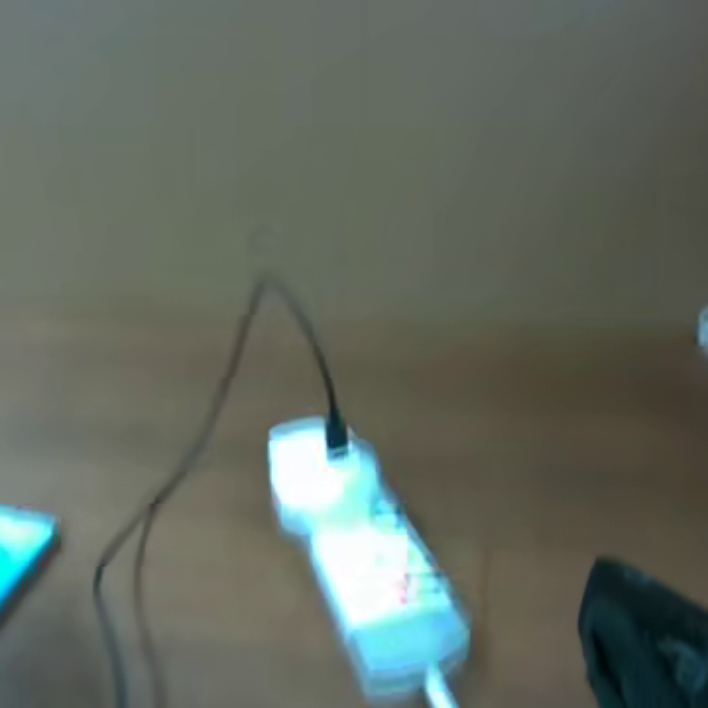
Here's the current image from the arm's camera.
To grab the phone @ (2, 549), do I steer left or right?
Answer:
Hmm, left.
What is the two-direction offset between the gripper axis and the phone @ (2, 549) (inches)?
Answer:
Shift 7.3 in to the left and 9.0 in down.
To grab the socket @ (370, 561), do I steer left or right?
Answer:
Hmm, right.
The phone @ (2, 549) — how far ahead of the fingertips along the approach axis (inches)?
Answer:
The phone @ (2, 549) is 10.3 in ahead.
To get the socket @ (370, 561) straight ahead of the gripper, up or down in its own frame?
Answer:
Move the gripper down.
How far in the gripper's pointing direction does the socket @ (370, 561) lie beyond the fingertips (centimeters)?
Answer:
About 22.9 cm along the axis.
